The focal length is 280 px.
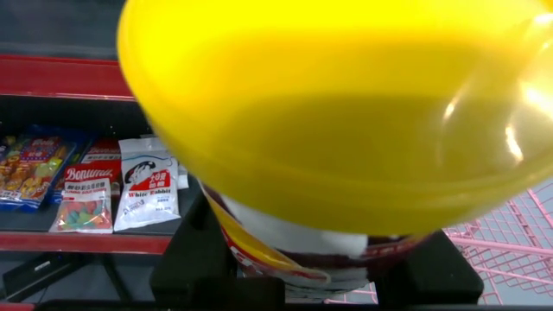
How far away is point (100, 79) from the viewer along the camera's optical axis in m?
0.29

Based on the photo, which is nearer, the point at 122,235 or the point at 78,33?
the point at 78,33

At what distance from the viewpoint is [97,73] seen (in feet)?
0.94

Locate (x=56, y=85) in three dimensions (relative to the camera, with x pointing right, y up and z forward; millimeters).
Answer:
(-224, 74, 291)

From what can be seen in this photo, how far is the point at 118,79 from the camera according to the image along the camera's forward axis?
0.29 m

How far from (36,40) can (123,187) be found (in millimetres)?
401

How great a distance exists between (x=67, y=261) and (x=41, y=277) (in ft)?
0.24

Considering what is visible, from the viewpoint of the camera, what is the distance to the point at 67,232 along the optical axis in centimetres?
59.2

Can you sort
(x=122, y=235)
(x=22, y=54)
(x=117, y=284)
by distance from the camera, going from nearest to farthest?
(x=22, y=54)
(x=122, y=235)
(x=117, y=284)

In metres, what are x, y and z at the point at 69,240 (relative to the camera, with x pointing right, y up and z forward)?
(-0.431, -0.176, 0.598)

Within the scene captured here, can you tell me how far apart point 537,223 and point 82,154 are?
106.3cm

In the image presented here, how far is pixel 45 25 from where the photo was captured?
1.064ft

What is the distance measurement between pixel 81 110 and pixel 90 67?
516mm

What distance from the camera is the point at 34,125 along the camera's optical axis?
73.4 centimetres

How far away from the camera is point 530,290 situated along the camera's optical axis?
1.840 ft

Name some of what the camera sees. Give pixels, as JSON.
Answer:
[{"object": "yellow lid", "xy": [346, 130]}]

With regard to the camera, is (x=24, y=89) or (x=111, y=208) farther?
(x=111, y=208)

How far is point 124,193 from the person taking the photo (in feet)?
2.04
